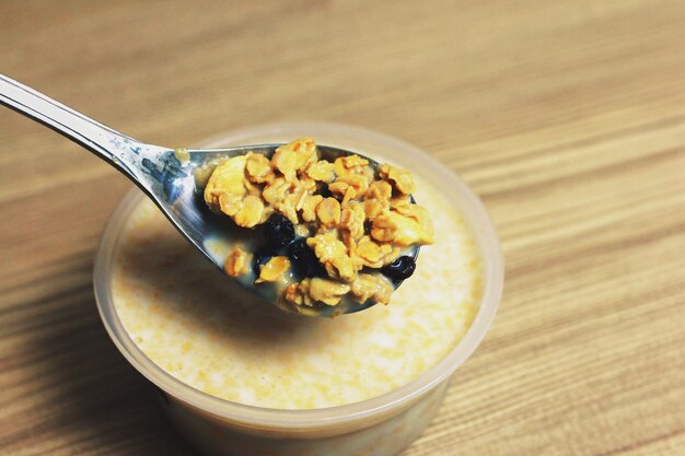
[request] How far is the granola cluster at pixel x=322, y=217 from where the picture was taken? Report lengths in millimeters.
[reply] 283 mm
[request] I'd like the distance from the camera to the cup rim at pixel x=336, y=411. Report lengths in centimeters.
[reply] 28.5 cm
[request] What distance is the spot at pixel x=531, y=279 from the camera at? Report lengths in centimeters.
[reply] 35.4 cm
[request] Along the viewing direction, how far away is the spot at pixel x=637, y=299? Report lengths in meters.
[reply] 0.349 m
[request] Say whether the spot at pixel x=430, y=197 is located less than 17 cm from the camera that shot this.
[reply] no
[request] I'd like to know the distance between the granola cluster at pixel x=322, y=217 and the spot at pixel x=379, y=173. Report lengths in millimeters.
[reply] 21 mm
